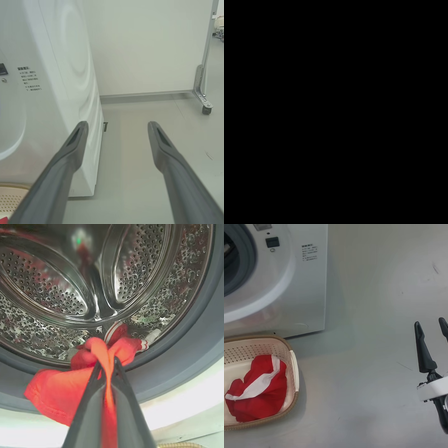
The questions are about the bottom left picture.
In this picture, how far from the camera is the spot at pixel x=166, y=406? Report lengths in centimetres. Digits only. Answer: 23.6
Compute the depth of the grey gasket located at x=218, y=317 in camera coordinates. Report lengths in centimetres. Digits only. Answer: 15.3
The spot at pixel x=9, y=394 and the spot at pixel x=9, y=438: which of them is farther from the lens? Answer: spot at pixel x=9, y=438
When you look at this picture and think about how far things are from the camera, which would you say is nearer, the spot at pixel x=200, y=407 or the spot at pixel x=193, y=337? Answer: spot at pixel x=193, y=337
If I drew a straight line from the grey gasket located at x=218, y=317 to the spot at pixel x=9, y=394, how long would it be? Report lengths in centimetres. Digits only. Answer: 24.2
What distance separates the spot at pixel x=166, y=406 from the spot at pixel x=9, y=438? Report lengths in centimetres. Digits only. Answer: 23.6
